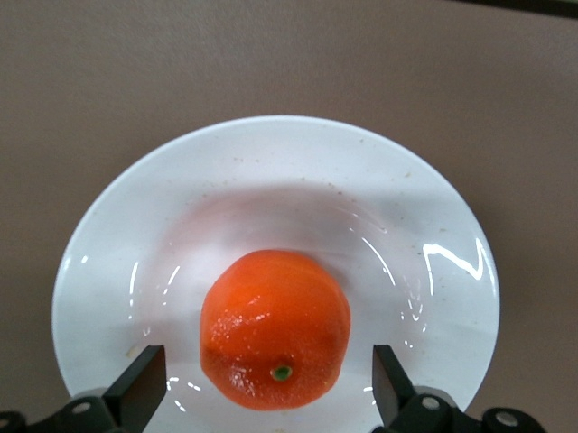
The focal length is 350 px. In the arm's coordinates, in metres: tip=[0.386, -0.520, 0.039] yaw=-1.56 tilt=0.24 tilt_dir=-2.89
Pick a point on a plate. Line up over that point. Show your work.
Plate: at (289, 180)
Spot straight below the gripper: (269, 352)
Offset right in the picture ≈ 0.013 m
Offset up in the picture ≈ 0.075 m
Picture right, in the arm's axes = (cos(yaw), sin(yaw)) = (cos(-1.56), sin(-1.56)) = (0.011, -1.000)
Picture up, in the arm's axes = (-sin(yaw), cos(yaw)) = (1.000, 0.011)
Move = offset right × picture right + offset up × picture up = 0.013 × (0.011, -1.000) + 0.075 × (1.000, 0.011) = (0.075, -0.012) m
New position = tip + move = (0.386, -0.520) + (0.075, -0.012) = (0.461, -0.532) m
Length of the move = √(0.075² + (-0.012)²) = 0.076 m
Lined up already (within 0.02 m)? 0.076 ≥ 0.02, so no
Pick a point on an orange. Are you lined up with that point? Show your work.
Orange: at (275, 329)
Spot straight below the gripper: (269, 352)
Offset right in the picture ≈ 0.003 m
Offset up in the picture ≈ 0.022 m
Picture right, in the arm's axes = (cos(yaw), sin(yaw)) = (cos(-1.56), sin(-1.56)) = (0.011, -1.000)
Picture up, in the arm's axes = (-sin(yaw), cos(yaw)) = (1.000, 0.011)
Move = offset right × picture right + offset up × picture up = 0.003 × (0.011, -1.000) + 0.022 × (1.000, 0.011) = (0.022, -0.003) m
New position = tip + move = (0.386, -0.520) + (0.022, -0.003) = (0.408, -0.523) m
Length of the move = √(0.022² + (-0.003)²) = 0.022 m
Lined up (within 0.02 m)? 0.022 ≥ 0.02, so no
